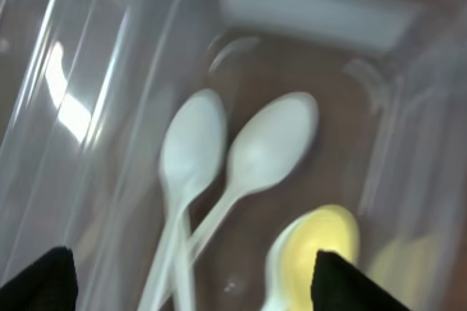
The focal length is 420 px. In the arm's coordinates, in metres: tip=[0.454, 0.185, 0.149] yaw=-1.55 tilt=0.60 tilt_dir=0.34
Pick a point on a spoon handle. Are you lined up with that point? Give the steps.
Spoon handle: at (210, 224)
Where the gripper would land if lowered vertically: (248, 211)
Error right in the picture ~ -0.021 m
Error up in the picture ~ -0.008 m
Picture right, in the arm's axes = (cos(yaw), sin(yaw)) = (cos(-1.55), sin(-1.55)) = (0.021, -1.000)
Picture up, in the arm's axes = (-sin(yaw), cos(yaw)) = (1.000, 0.021)
Move = error right * picture right + error up * picture up = -0.021 * (0.021, -1.000) + (-0.008) * (1.000, 0.021) = (-0.008, 0.021) m
New position = tip + move = (0.454, 0.185) + (-0.008, 0.021) = (0.446, 0.206) m
Length of the move = sqrt((-0.008)**2 + 0.021**2) = 0.022 m
Lined up (within 0.02 m)? 0.022 >= 0.02, so no
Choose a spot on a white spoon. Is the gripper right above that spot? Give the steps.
White spoon: at (192, 150)
Where the gripper would land if lowered vertically: (248, 211)
Error right in the picture ~ -0.029 m
Error up in the picture ~ 0.035 m
Picture right, in the arm's axes = (cos(yaw), sin(yaw)) = (cos(-1.55), sin(-1.55)) = (0.021, -1.000)
Picture up, in the arm's axes = (-sin(yaw), cos(yaw)) = (1.000, 0.021)
Move = error right * picture right + error up * picture up = -0.029 * (0.021, -1.000) + 0.035 * (1.000, 0.021) = (0.034, 0.030) m
New position = tip + move = (0.454, 0.185) + (0.034, 0.030) = (0.488, 0.215) m
Length of the move = sqrt(0.034**2 + 0.030**2) = 0.045 m
Lined up (within 0.02 m)? 0.045 >= 0.02, so no
